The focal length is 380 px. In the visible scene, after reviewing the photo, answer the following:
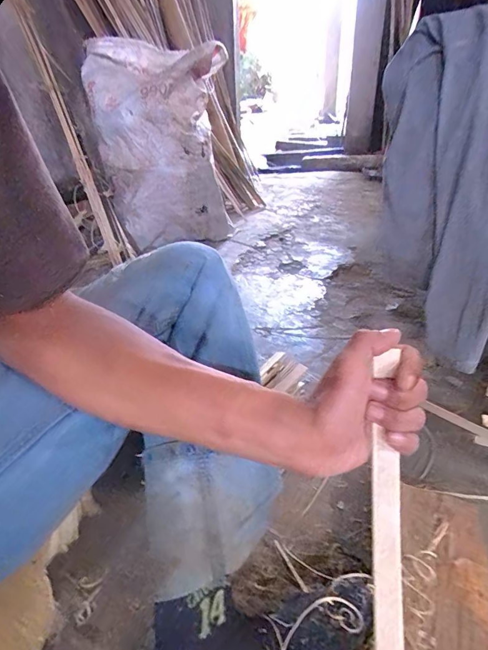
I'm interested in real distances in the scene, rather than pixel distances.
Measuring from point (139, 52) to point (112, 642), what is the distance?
5.005 ft

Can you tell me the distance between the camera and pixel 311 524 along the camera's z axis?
51.3 cm

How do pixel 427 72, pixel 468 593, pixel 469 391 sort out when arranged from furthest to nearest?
pixel 469 391 → pixel 427 72 → pixel 468 593

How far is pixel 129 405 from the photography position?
0.290m

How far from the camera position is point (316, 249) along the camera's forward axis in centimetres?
143.6

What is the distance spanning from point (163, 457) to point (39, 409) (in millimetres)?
120

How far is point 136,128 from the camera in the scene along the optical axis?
4.033ft

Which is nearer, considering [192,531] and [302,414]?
[302,414]

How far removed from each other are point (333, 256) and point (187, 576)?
1186 mm

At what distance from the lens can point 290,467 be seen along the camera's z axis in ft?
0.883

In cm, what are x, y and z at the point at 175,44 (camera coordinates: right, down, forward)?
(-27.1, -110.8, 151.3)

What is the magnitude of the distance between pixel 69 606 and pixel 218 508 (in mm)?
241

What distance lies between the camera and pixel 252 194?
2.027 meters

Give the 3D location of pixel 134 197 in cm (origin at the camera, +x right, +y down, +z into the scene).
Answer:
(-37.7, -43.9, 131.6)

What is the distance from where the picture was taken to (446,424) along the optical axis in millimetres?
656

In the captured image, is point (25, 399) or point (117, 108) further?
point (117, 108)

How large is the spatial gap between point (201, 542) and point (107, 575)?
202 millimetres

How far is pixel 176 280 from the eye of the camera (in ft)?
1.402

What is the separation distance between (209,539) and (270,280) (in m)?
0.931

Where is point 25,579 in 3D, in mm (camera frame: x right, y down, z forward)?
(-197, 229, 346)

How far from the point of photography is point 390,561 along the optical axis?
0.281 meters

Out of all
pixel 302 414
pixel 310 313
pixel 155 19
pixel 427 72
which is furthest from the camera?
pixel 155 19

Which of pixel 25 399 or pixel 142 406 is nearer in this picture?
pixel 142 406
